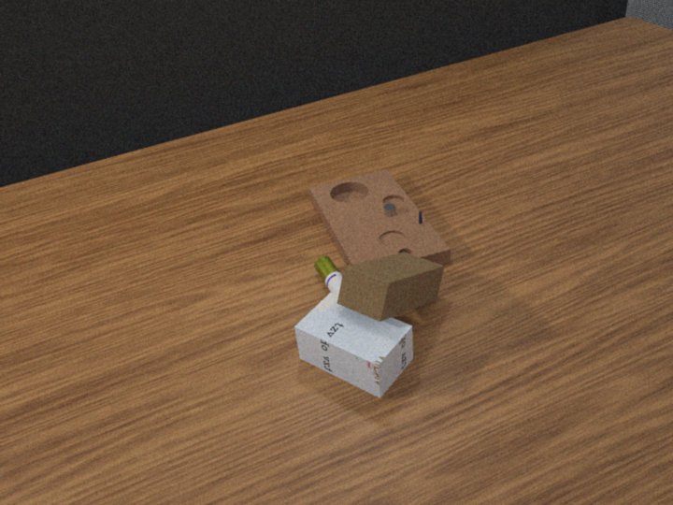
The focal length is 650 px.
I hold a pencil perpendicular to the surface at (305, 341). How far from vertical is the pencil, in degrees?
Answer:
90°.
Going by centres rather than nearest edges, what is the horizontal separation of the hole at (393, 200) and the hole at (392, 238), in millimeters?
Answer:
83mm.
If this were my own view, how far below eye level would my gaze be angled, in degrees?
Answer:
37°.
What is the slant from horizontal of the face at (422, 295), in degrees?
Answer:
90°.
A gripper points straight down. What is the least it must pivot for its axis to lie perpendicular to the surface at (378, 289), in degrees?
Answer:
63°.
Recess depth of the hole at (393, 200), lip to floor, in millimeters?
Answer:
5mm.
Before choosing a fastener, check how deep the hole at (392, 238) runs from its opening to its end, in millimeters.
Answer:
3mm.
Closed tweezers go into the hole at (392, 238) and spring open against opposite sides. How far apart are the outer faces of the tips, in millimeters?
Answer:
31mm.
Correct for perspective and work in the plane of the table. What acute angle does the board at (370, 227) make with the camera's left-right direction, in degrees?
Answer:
73°.
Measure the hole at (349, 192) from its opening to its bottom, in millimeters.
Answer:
14mm.
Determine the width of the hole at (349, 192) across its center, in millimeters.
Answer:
51mm.
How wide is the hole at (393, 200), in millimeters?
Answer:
27mm.
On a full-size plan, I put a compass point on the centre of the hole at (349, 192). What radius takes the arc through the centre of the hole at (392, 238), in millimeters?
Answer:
121mm.
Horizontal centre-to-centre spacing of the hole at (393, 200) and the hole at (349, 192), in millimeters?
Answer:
63mm.
